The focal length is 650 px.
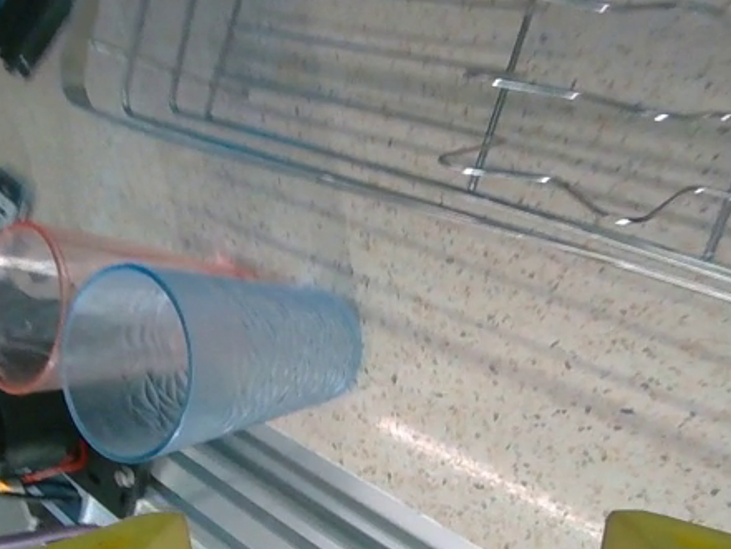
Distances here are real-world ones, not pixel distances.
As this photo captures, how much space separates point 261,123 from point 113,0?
0.636 ft

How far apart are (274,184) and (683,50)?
0.787ft

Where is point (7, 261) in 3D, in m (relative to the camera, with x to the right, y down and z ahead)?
(-0.179, -0.006, 0.329)

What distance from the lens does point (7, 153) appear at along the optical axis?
1.932 feet

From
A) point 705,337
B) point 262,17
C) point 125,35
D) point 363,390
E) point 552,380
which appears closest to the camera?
point 705,337

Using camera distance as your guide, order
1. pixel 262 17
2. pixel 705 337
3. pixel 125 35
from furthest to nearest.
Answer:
pixel 125 35
pixel 262 17
pixel 705 337

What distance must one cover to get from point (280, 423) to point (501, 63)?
244 mm

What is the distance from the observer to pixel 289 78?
1.352ft

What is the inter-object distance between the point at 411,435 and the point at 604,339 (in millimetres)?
116

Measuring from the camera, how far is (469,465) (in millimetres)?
331

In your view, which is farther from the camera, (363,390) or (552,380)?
(363,390)

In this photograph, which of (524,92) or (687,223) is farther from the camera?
(524,92)

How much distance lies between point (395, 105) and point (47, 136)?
34.1 cm

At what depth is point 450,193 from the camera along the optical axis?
1.135 ft

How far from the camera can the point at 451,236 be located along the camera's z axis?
0.34 metres

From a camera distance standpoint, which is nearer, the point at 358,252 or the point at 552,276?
the point at 552,276

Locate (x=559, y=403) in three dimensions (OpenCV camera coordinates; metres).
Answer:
(0.094, 0.063, 0.308)

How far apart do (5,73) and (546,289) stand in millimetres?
531

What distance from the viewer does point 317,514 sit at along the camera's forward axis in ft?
1.26

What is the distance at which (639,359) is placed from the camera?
29.0cm

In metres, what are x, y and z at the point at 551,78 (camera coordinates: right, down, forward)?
(0.091, -0.096, 0.320)

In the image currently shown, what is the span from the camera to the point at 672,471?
27.9cm

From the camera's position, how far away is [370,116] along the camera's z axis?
0.38 meters
